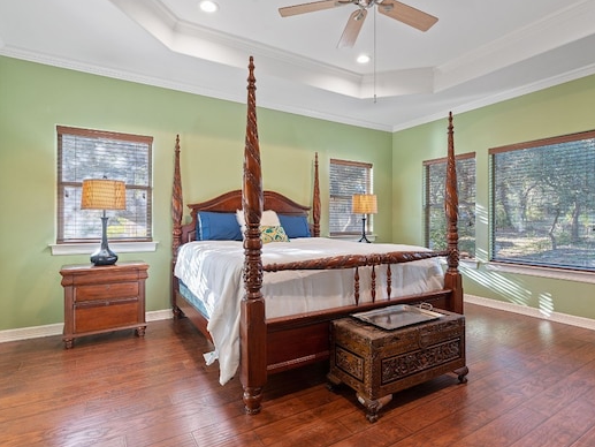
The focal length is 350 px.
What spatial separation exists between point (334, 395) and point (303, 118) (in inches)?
152

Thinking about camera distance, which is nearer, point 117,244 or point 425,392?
point 425,392

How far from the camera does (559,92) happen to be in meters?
3.87

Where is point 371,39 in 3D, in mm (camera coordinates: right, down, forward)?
(757, -1875, 3633)

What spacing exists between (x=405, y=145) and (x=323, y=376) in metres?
4.31

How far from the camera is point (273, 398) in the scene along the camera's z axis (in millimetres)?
2263

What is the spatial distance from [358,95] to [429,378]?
3.60 meters

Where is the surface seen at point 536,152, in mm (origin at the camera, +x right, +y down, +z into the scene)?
(2840, -838, 4113)

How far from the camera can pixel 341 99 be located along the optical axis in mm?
4687

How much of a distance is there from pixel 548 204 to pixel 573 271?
0.80 meters

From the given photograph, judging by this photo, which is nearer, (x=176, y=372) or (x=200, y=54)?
(x=176, y=372)

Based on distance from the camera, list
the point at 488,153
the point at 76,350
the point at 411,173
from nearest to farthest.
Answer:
the point at 76,350 → the point at 488,153 → the point at 411,173

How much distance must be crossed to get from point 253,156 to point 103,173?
253 cm

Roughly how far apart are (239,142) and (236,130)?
15 cm

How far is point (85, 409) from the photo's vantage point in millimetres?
2169

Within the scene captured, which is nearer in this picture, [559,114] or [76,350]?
[76,350]

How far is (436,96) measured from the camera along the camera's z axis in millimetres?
4523

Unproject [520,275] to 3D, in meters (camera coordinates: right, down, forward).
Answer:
(2.72, 0.64, 4.20)

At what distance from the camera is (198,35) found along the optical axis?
353 cm

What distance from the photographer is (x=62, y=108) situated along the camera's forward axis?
369 cm

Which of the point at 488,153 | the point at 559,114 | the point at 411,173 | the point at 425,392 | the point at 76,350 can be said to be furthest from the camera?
the point at 411,173

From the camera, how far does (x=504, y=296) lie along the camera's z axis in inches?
171

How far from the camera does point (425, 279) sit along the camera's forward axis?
2.87 m
